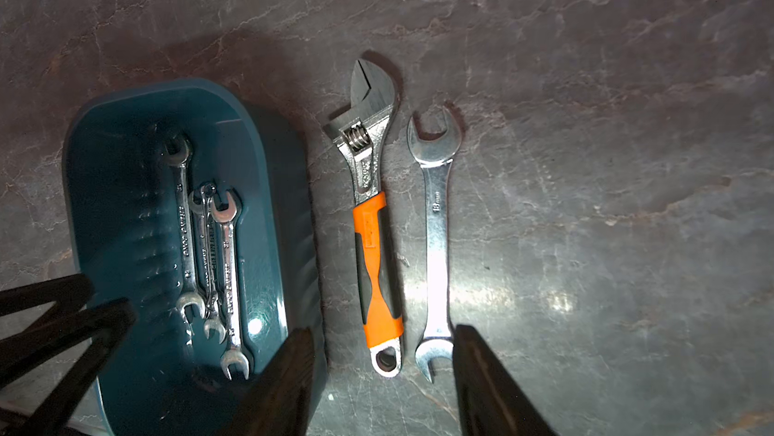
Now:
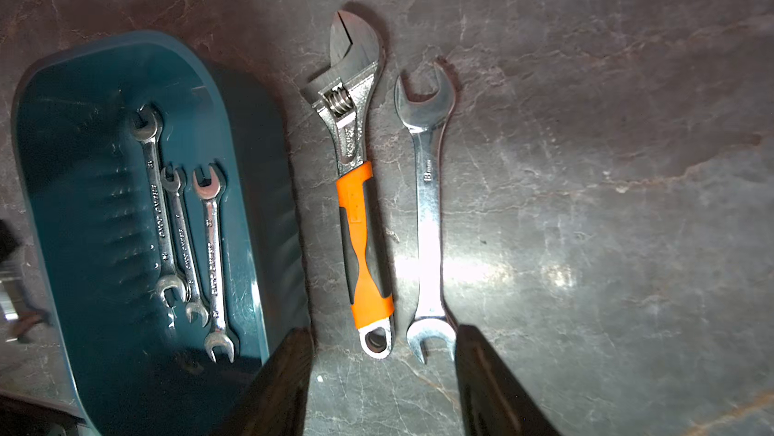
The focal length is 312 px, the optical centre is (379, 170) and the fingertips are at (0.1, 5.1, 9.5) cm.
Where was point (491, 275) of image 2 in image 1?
[493, 299]
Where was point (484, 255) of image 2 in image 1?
[488, 280]
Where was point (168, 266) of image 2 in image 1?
[189, 284]
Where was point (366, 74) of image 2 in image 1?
[382, 115]
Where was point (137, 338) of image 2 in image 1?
[155, 355]
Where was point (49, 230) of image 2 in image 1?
[85, 248]
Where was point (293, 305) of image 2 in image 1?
[310, 324]
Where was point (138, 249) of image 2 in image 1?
[161, 269]
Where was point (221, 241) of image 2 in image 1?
[237, 262]
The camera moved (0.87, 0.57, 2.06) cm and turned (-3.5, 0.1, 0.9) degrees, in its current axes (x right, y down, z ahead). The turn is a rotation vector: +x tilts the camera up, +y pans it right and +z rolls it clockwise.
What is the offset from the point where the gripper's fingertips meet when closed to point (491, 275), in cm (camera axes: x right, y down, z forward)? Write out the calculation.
Match in image 1: (493, 299)
Lens distortion: small
Corrected for the turn = (493, 299) rotated by (3.5, -0.1, -0.9) degrees = (492, 275)
Shift in x = 492 - 491 = 1 px, too small to triangulate
Estimated depth ~ 18.7 cm
Right of the camera ~ 6.7 cm
Down from the camera ~ 5.9 cm
Offset = (right, down, depth) - fingertips = (6.7, 5.9, 18.7) - (0.1, 5.1, 9.5) = (6.6, 0.8, 9.2) cm
Would the fingertips close on that exact spot? no
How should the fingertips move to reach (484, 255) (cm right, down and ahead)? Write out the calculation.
Match in image 1: (488, 280)
Lens distortion: small
Corrected for the turn = (488, 280) rotated by (3.5, -0.1, -0.9) degrees = (487, 257)
Shift in x = 487 - 484 = 3 px, too small to triangulate
Estimated depth ~ 18.7 cm
Right of the camera ~ 6.3 cm
Down from the camera ~ 4.8 cm
Offset = (right, down, depth) - fingertips = (6.3, 4.8, 18.7) - (0.1, 5.1, 9.5) = (6.2, -0.3, 9.2) cm
Would the fingertips close on that exact spot? no
